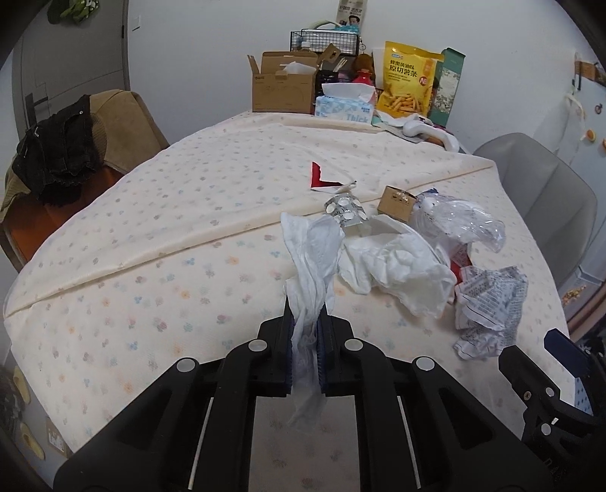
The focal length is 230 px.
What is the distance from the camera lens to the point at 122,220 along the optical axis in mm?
213

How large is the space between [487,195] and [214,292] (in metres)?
0.467

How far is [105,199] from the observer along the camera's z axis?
0.757ft

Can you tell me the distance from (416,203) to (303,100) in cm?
47.7

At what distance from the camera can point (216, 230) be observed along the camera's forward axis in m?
0.199

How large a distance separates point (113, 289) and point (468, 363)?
0.299 m

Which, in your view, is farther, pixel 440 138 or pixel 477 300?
pixel 440 138

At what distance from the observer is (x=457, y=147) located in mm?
444

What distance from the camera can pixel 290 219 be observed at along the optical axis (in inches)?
4.29

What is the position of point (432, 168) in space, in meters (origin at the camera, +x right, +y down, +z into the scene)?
(0.224, -0.128, 0.345)

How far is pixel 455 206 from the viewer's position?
162mm

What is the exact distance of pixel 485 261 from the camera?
0.681ft

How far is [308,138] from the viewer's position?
0.385 m

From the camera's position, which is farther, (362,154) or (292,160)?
(362,154)

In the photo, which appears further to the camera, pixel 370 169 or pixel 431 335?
pixel 370 169

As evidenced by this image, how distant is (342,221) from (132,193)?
0.899ft

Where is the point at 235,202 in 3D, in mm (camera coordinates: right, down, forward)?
(-73, -43, 244)

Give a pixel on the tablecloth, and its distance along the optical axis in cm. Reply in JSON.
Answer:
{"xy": [152, 273], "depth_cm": 17.0}

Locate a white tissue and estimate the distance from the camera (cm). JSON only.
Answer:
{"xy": [312, 265], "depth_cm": 10.7}
